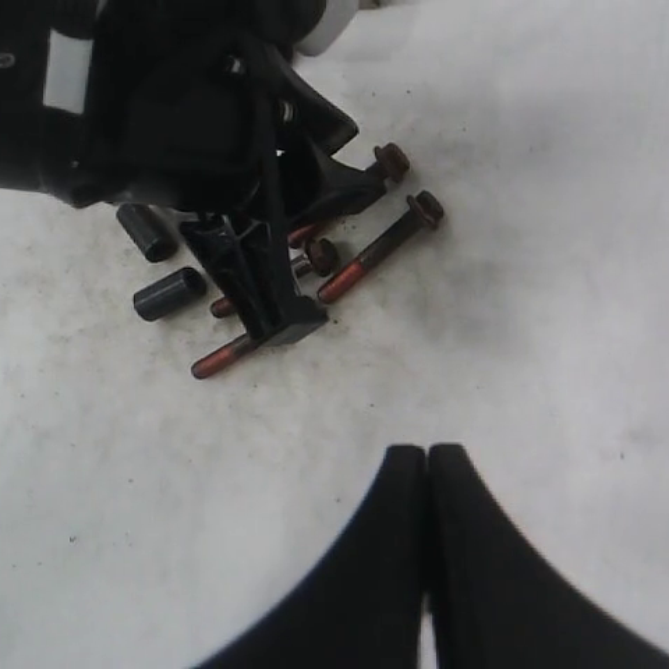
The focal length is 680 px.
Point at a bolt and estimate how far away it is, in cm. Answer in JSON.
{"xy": [427, 212], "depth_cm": 31.5}
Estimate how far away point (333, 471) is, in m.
0.323
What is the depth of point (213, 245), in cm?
24.0
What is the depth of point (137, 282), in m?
0.382
